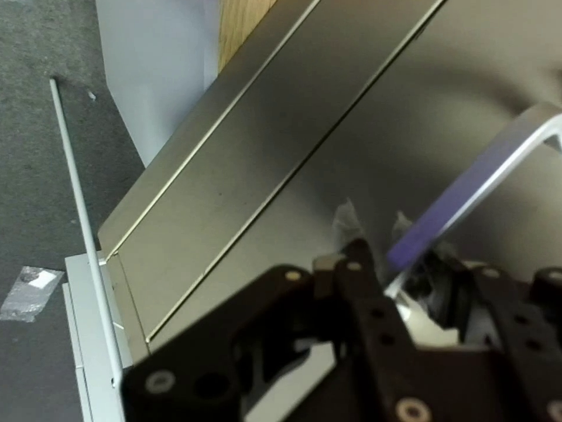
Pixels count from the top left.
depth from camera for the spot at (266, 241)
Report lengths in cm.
The camera is 22.8 cm from the spot at (266, 241).
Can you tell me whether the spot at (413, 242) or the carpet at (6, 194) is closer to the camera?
The spot at (413, 242) is nearer.
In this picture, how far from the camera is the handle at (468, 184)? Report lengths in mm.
It's 137 mm away.
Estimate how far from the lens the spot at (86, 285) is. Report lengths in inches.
The camera is 59.2 in from the spot at (86, 285).
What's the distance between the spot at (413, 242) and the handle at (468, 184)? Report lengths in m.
~0.026 m
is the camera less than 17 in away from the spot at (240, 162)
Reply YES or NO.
YES
